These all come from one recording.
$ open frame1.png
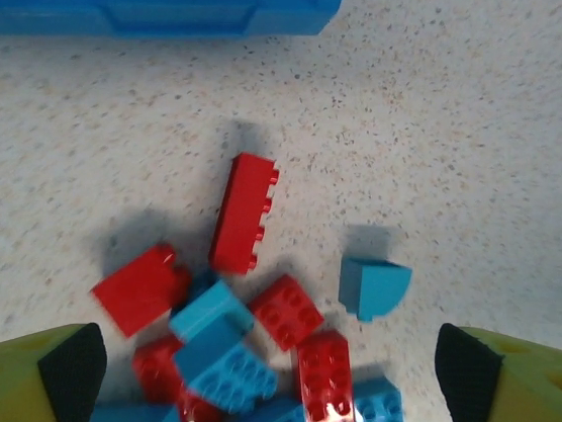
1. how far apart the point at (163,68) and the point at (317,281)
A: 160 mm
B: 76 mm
A
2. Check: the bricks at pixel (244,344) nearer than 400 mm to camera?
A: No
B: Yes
B
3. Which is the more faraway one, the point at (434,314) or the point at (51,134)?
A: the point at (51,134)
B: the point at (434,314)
B
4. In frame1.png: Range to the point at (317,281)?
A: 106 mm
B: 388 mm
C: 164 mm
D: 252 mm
D
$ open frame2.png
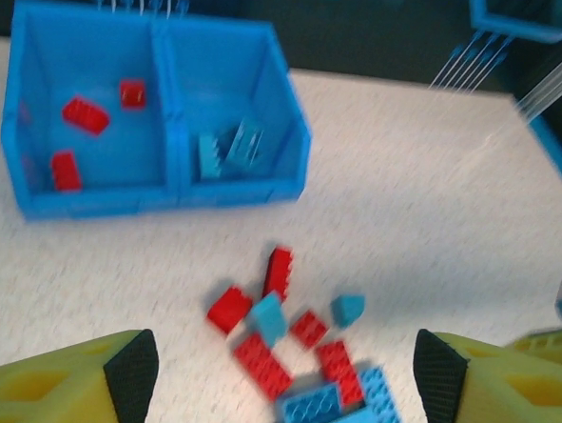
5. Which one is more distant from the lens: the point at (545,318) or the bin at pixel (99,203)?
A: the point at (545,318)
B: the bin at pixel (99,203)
A
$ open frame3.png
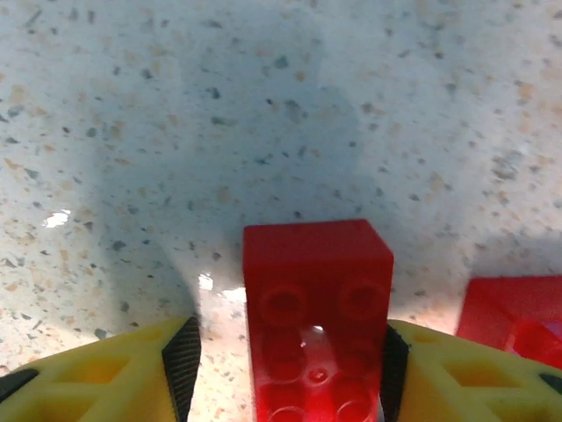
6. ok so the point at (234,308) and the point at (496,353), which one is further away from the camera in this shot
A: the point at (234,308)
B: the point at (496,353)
A
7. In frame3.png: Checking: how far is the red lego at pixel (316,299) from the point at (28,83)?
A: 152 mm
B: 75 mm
B
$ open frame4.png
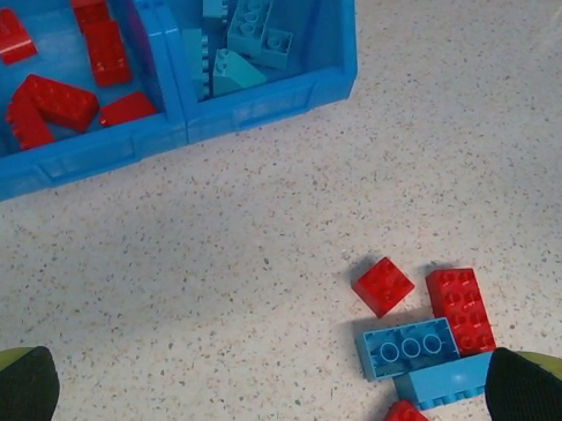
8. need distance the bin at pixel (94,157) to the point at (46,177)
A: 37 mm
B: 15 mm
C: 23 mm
A
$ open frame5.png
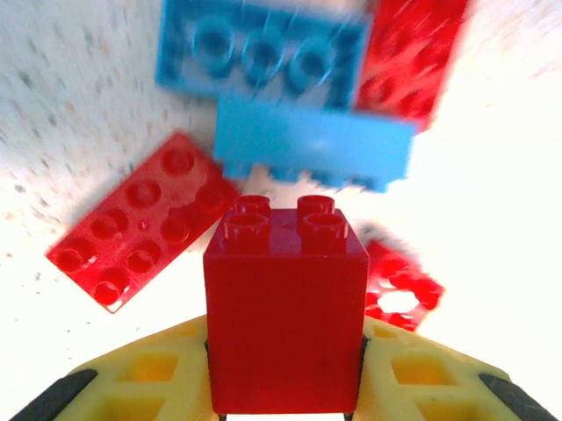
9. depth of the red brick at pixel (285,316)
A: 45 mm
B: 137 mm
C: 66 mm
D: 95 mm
C
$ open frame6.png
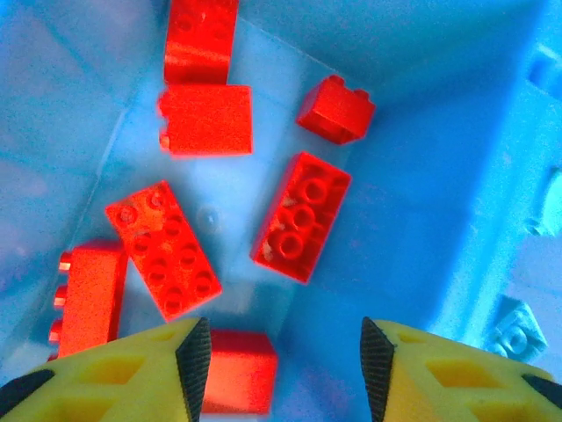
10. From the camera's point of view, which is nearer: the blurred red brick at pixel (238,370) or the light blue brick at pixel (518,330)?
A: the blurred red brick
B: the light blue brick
A
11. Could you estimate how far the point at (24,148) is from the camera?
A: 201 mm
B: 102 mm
B
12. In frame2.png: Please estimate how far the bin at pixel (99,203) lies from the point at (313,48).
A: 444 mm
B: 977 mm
A
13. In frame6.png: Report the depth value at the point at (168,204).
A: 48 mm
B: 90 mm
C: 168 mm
C
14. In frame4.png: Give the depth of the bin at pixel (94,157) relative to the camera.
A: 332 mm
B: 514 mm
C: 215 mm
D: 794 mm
A
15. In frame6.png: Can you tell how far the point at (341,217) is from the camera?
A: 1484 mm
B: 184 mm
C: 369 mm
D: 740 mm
B
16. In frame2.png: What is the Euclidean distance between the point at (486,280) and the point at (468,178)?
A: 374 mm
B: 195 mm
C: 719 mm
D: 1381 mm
B
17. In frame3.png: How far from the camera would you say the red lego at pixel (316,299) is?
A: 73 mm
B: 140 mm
A
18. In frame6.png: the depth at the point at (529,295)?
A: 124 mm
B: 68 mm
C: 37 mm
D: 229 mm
D
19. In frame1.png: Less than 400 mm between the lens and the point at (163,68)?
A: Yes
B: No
A
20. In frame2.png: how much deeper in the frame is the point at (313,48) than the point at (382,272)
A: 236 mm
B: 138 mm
B
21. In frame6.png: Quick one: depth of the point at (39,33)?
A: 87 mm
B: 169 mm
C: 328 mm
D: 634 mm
A
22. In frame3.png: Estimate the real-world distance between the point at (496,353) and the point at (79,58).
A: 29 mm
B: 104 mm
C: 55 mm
B
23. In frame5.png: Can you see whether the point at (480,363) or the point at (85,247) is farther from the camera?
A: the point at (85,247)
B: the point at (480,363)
A
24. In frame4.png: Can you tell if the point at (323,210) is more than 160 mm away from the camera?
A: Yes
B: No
A
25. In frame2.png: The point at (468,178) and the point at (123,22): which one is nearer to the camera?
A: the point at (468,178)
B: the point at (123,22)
B
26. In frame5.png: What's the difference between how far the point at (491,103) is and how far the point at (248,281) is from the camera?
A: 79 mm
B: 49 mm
A
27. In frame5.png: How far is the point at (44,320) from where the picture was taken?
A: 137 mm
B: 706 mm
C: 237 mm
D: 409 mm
A
